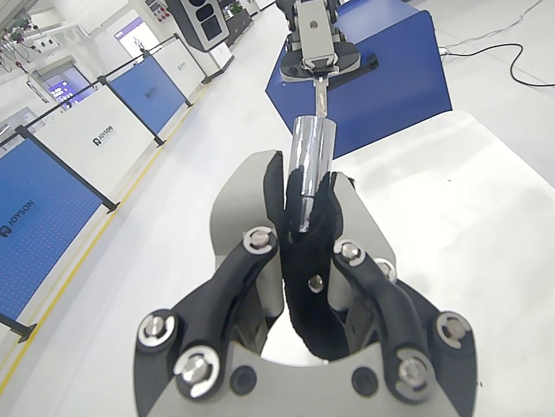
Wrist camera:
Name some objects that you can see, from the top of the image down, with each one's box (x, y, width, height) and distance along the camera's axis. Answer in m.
- white barrier panel: [153, 39, 52, 58], 5.328 m
- white barrier panel: [209, 44, 24, 28], 6.443 m
- blue barrier panel: [110, 56, 74, 76], 4.375 m
- white barrier panel: [35, 87, 118, 110], 3.374 m

